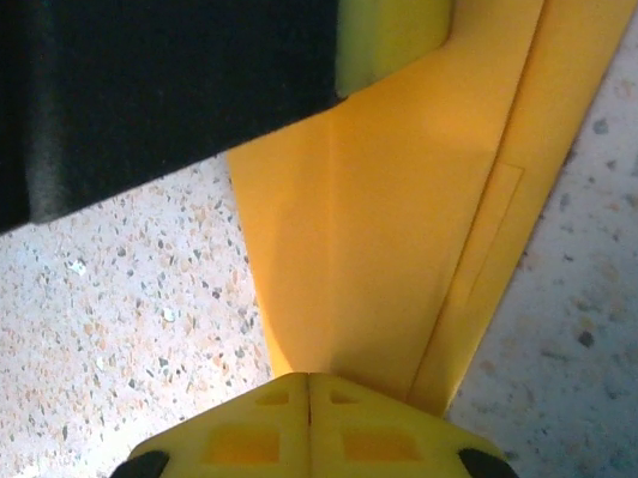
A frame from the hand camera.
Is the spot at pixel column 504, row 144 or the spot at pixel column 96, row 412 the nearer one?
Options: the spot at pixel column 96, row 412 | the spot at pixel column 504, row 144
the spot at pixel column 504, row 144
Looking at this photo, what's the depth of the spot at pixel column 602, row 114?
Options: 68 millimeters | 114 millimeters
68 millimeters
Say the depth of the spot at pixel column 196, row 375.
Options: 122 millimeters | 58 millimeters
122 millimeters
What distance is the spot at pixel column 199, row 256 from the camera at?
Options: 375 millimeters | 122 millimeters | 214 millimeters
122 millimeters
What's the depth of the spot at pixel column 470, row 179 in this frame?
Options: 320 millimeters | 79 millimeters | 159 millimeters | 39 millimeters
79 millimeters
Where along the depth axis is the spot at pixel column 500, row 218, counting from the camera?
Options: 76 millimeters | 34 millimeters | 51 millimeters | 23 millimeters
76 millimeters
